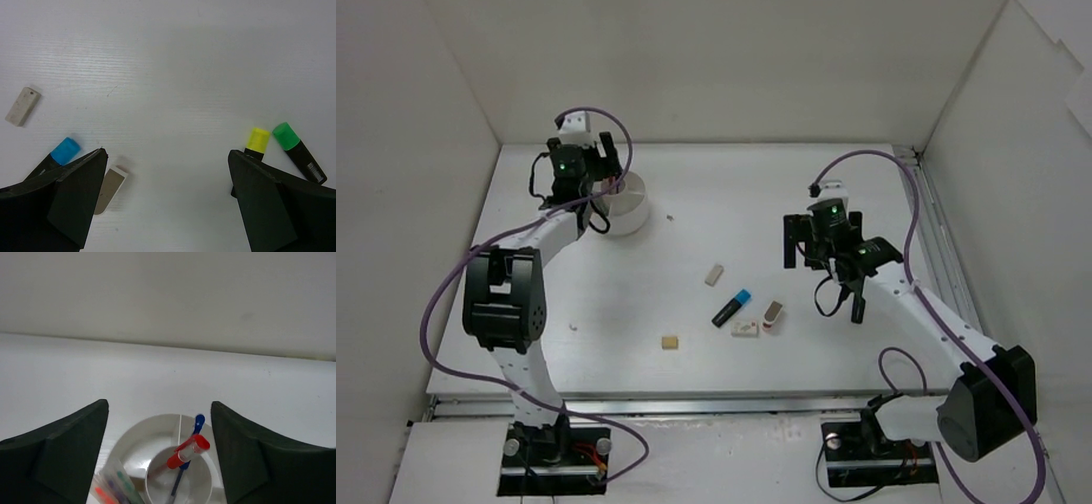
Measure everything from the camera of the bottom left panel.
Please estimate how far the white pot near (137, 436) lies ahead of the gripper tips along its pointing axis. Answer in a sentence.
The approach-axis offset between the TCP and the white pot near (137, 436) is 1.9 centimeters.

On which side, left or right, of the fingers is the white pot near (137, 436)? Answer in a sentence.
Measured against the claw, the white pot near (137, 436) lies left.

